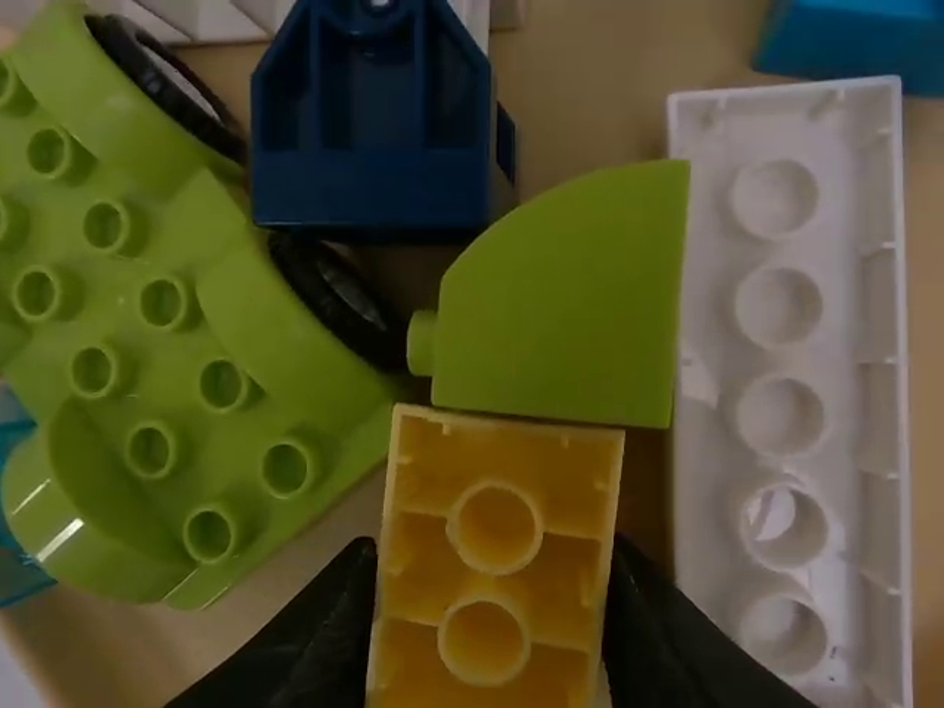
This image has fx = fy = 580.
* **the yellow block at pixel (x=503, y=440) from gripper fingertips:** 2.9 cm
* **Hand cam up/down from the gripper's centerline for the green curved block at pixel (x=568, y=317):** Up
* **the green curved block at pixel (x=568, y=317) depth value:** 7.0 cm
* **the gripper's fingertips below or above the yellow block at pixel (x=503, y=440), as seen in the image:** Below
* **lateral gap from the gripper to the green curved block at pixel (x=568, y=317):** Right: 1.0 cm
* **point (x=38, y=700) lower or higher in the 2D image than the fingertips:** Lower
